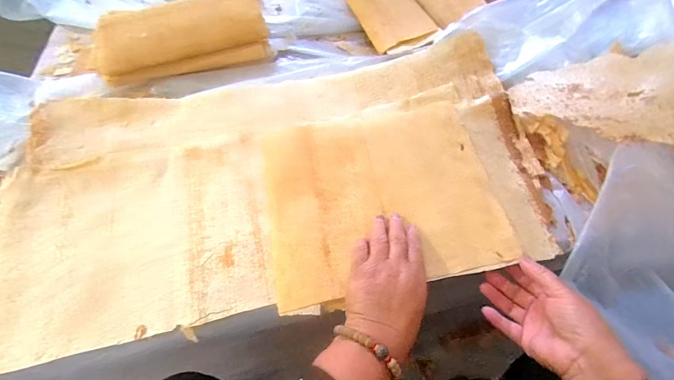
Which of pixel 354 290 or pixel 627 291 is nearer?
pixel 354 290

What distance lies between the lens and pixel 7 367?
14.38 inches

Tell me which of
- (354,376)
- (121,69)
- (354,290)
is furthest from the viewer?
(121,69)

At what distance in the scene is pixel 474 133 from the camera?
49.5cm

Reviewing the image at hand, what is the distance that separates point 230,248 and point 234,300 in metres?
0.07

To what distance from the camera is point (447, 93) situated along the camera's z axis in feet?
1.73

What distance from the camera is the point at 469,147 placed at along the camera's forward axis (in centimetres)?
48.5

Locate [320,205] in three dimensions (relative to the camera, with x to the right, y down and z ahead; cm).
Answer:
(-2.2, 2.1, 44.8)

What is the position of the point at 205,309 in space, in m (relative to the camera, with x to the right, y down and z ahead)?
(-0.149, 0.136, 0.388)

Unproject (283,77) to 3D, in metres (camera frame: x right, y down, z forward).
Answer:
(-0.091, -0.193, 0.575)

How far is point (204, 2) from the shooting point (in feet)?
1.88

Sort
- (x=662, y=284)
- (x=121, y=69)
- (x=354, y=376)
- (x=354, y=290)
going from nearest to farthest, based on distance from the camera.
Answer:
1. (x=354, y=376)
2. (x=354, y=290)
3. (x=662, y=284)
4. (x=121, y=69)

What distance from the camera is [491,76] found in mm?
531

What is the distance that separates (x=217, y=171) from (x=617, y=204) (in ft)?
1.75

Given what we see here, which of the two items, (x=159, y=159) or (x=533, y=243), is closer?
(x=533, y=243)

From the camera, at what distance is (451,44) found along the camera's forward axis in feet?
1.78

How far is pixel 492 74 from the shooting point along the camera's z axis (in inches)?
20.93

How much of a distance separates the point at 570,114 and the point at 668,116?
100 mm

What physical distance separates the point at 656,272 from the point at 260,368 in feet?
2.17

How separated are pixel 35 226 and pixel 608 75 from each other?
2.553ft

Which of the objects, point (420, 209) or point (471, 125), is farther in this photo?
point (471, 125)

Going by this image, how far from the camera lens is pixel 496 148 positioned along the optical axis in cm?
48.7

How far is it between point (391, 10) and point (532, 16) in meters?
0.25
